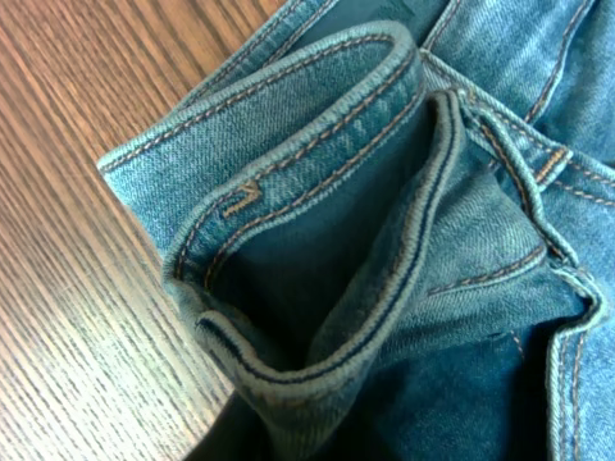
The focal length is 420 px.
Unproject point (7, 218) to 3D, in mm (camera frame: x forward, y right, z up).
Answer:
(132, -98, 4)

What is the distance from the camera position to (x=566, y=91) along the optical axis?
0.129 metres

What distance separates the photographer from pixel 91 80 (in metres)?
0.127

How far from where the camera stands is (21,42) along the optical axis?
12.6cm

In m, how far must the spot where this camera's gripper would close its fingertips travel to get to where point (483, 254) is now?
0.065

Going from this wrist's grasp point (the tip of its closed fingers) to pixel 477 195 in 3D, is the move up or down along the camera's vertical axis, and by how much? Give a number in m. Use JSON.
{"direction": "up", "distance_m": 0.044}

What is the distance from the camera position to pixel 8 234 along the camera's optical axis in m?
0.132

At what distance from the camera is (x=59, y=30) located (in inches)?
4.95

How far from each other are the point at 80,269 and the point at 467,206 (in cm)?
12.2

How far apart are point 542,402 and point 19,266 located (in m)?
0.176

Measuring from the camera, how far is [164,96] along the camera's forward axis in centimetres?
12.8

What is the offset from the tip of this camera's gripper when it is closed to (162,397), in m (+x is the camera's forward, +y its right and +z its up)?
(0.043, -0.046, -0.022)

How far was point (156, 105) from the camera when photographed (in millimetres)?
128

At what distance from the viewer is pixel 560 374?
0.134m

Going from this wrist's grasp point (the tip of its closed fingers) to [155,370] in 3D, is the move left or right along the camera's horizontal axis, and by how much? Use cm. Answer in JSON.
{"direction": "left", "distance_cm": 4.7}

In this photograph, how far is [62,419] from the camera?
0.455 feet

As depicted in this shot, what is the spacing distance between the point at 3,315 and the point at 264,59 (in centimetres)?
12.0

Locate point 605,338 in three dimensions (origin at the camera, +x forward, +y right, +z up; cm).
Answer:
(13.7, 9.7, -3.5)

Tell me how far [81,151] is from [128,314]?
0.178 feet

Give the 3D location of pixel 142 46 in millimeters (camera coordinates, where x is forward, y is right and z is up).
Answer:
(126, -51, 57)
